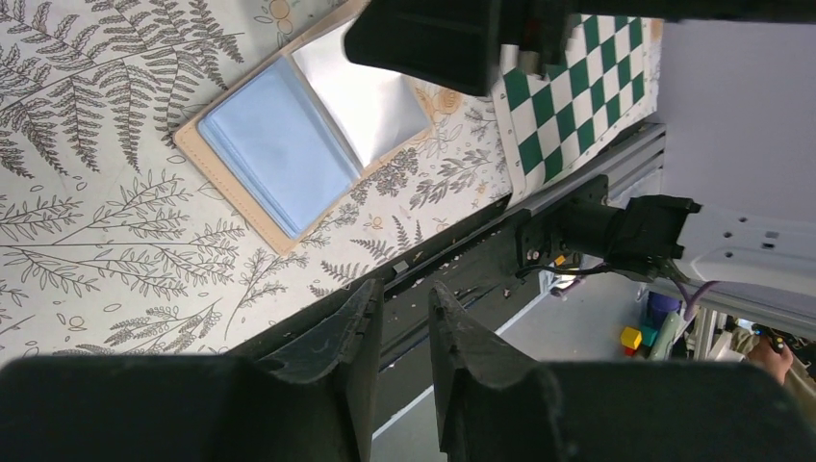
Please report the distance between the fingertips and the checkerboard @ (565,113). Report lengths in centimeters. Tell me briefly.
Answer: Around 40.6 centimetres, I'd say.
